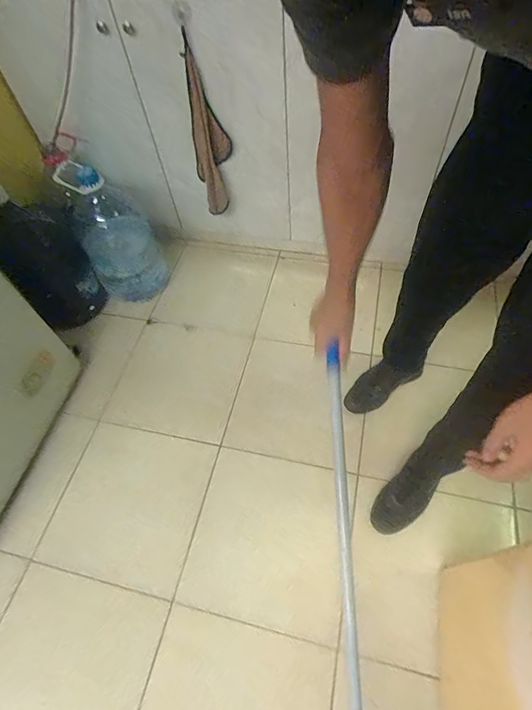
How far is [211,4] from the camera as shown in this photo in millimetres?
1055

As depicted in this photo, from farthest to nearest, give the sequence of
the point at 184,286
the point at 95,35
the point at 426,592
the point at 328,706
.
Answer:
the point at 184,286 → the point at 95,35 → the point at 426,592 → the point at 328,706

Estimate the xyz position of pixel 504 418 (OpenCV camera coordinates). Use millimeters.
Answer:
(312, 83, 518)

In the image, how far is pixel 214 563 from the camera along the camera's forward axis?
106.2 cm

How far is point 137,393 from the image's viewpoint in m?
1.388

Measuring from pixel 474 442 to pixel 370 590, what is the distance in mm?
461

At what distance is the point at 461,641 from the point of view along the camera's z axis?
69.4 cm

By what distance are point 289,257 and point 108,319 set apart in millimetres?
727

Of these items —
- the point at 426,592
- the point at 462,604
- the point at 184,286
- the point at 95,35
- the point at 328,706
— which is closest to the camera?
the point at 462,604

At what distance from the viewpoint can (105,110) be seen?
125.9 cm

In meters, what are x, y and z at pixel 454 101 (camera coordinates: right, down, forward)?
(0.471, -0.633, 0.989)

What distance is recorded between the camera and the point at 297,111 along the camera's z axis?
1.144 metres

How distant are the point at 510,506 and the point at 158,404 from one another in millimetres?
1135

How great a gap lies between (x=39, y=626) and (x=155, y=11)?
1608mm

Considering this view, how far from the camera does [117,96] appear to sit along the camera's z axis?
1270 mm

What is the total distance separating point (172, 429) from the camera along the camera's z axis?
147.4 cm

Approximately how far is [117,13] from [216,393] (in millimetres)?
1211

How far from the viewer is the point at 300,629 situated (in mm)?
981

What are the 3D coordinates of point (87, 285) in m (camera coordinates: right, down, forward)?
(-0.624, -0.243, 1.387)

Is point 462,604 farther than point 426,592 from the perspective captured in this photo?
No

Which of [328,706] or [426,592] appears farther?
[426,592]

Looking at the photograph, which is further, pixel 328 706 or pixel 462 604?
pixel 328 706

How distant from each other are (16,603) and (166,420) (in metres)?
0.652
